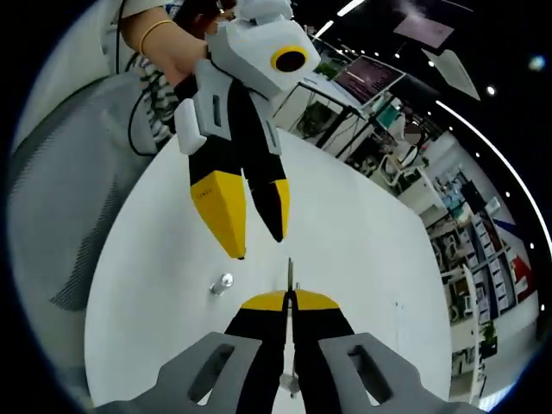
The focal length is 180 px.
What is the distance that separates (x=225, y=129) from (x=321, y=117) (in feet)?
7.247

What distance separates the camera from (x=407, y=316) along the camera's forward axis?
0.348 m

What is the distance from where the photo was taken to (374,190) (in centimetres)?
64.3

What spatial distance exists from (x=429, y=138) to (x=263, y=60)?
6.582 m

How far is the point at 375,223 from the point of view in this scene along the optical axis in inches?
19.67

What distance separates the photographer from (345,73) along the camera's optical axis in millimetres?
641

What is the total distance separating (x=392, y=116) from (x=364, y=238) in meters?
1.634

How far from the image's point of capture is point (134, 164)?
0.226m

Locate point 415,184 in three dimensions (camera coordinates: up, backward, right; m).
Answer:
(0.491, -2.769, 2.422)

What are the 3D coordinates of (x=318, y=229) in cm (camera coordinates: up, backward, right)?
(-3.8, -35.7, 6.6)

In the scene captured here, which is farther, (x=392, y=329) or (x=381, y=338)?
(x=392, y=329)

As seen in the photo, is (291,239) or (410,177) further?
(410,177)

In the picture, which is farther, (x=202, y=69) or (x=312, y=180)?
(x=312, y=180)

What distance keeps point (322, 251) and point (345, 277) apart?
71 mm

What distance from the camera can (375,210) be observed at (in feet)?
1.796

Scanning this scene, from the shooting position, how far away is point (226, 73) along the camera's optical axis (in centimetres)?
9.9

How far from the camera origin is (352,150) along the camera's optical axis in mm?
2070

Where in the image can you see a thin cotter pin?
(291, 274)
